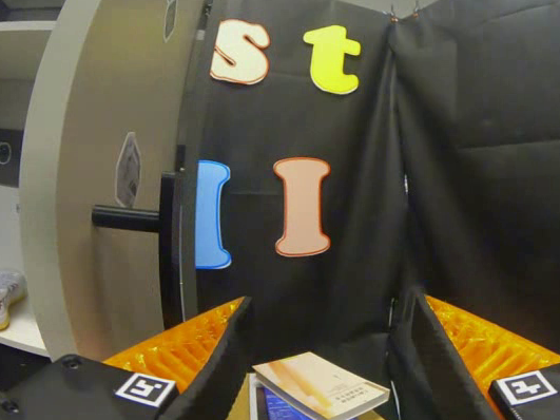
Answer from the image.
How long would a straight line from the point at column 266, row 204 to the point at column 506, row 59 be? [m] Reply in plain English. The real-world distance between the point at column 266, row 204 and the point at column 506, row 59 is approximately 0.731 m.
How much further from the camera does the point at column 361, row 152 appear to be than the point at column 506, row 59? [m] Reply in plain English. Compared with the point at column 506, row 59, the point at column 361, row 152 is farther from the lens by 0.439 m.
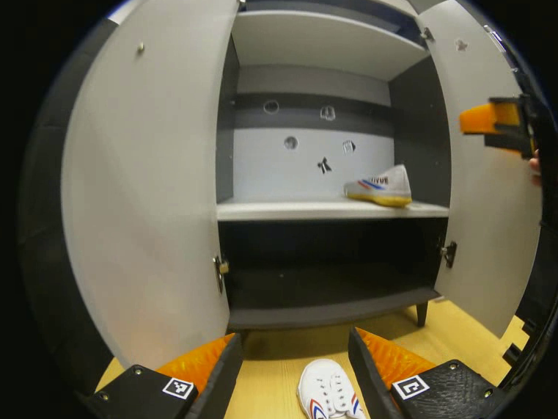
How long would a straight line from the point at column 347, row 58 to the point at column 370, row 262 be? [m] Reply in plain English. The real-world distance between the point at column 347, row 58 and the point at column 370, row 262 is approximately 0.618 m.
